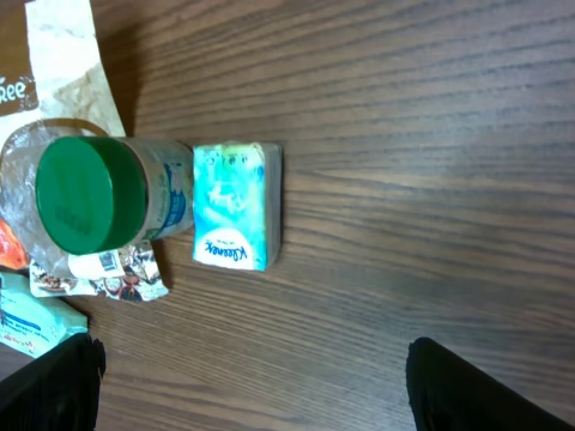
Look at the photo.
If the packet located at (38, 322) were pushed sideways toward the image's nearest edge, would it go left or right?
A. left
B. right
A

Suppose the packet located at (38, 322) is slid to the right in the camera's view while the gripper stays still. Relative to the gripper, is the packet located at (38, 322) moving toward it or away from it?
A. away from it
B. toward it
B

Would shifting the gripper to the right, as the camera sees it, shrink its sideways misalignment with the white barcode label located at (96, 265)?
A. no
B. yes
A

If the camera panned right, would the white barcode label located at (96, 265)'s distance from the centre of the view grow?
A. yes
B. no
A

